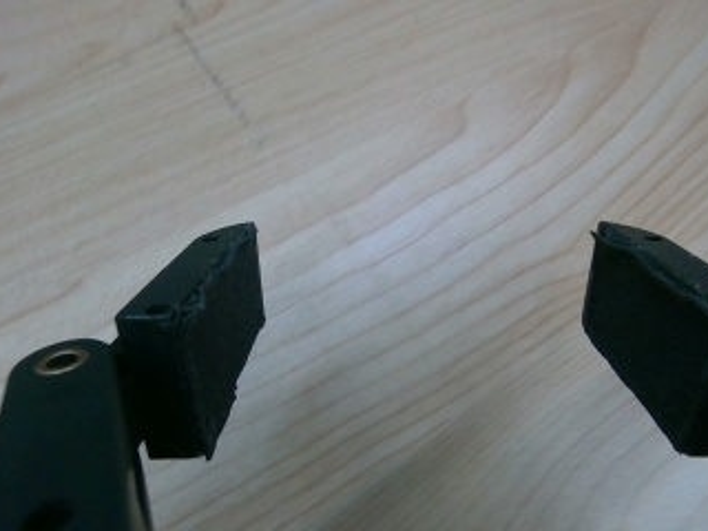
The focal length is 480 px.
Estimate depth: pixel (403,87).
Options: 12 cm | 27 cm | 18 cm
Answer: 18 cm
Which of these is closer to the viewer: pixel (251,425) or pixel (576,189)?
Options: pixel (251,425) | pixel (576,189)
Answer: pixel (251,425)
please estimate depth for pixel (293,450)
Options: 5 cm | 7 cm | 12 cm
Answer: 12 cm
